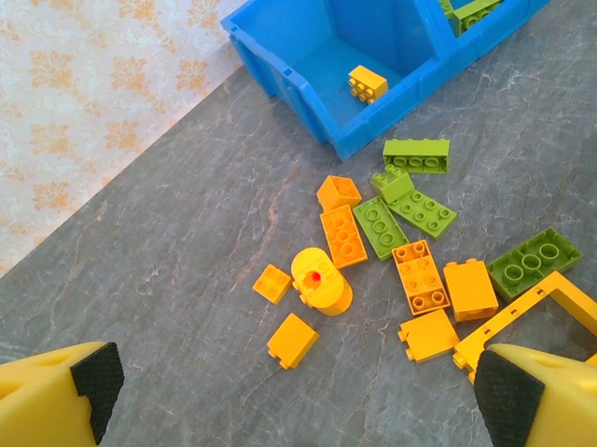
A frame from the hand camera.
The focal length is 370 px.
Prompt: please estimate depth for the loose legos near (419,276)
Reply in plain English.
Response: Roughly 32 centimetres.

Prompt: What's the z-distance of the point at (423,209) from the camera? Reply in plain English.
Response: Roughly 36 centimetres.

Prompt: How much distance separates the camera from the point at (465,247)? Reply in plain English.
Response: The point at (465,247) sits about 34 centimetres away.

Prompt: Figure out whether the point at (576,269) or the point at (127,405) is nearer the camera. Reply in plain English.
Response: The point at (576,269) is in front.

